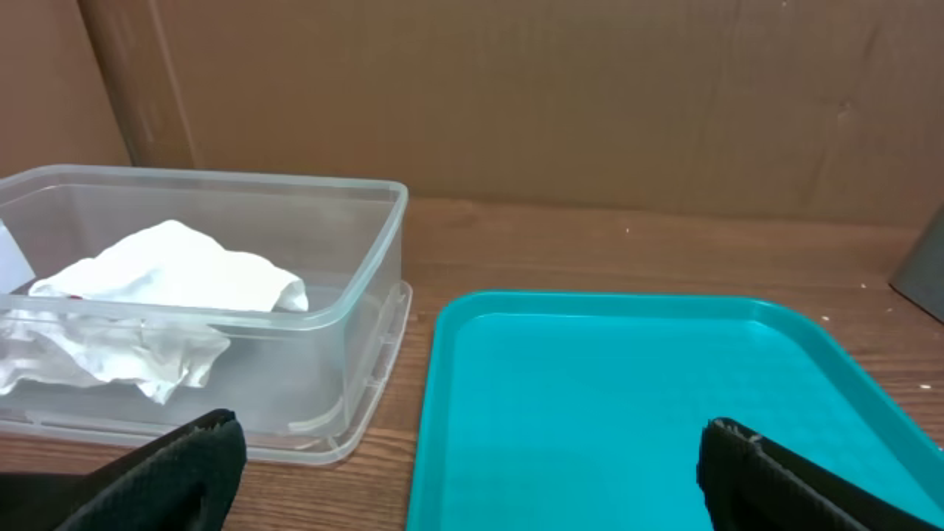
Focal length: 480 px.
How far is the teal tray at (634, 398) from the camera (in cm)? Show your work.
Actual size ≈ 29.9 cm
Opposite edges: (422, 410), (903, 410)
Size in pixels = 903 - 422 = 481 px
Depth = focal length * actual size / size in pixels = 480 * 29.9 / 481 = 29.8 cm
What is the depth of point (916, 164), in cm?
54.4
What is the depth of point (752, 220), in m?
0.584
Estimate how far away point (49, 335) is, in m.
0.259
